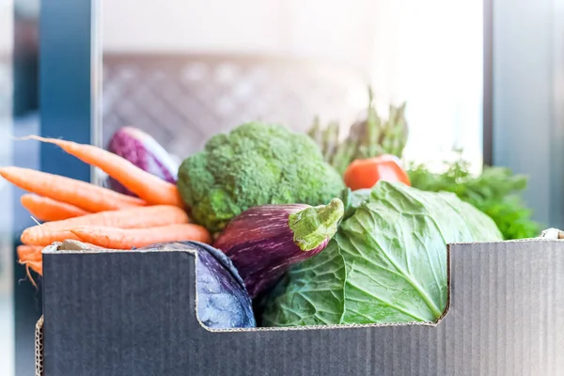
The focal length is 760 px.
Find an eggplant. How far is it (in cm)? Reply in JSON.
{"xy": [276, 240], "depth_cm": 61.0}
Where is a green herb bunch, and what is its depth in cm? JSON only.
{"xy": [484, 194], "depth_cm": 80.3}
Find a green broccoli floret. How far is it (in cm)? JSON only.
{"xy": [255, 173], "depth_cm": 68.4}
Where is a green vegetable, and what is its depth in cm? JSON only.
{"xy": [381, 262], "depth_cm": 61.5}
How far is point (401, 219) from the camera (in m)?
0.637
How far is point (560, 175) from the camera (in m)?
0.935
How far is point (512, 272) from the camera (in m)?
0.551
